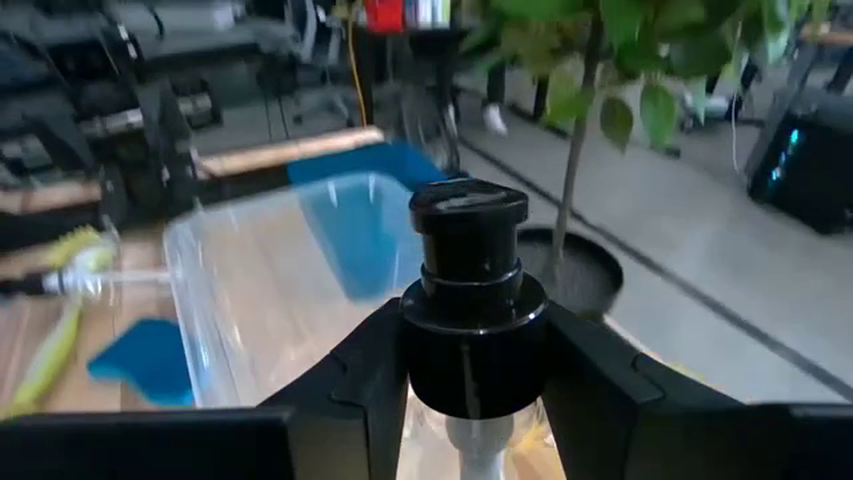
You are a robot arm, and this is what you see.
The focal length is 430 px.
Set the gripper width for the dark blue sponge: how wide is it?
86 millimetres
